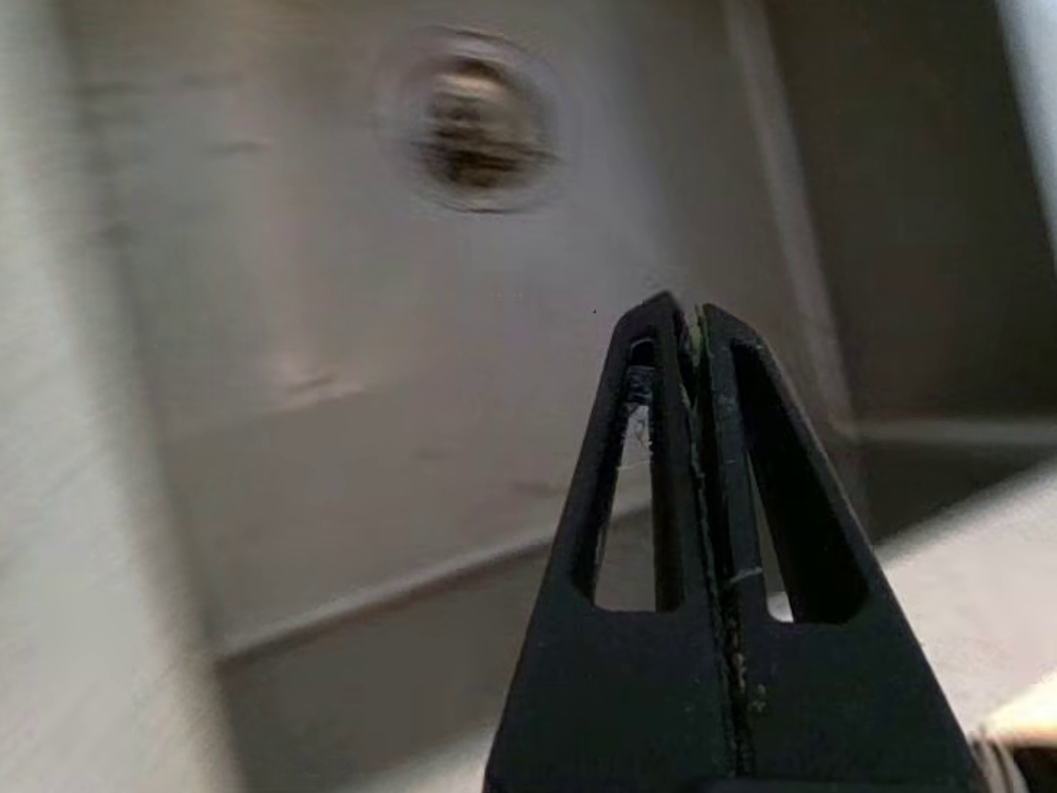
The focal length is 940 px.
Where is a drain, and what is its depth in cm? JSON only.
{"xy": [476, 122], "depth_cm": 56.2}
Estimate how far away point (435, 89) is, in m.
0.552
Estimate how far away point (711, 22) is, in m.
0.662
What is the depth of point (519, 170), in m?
0.571
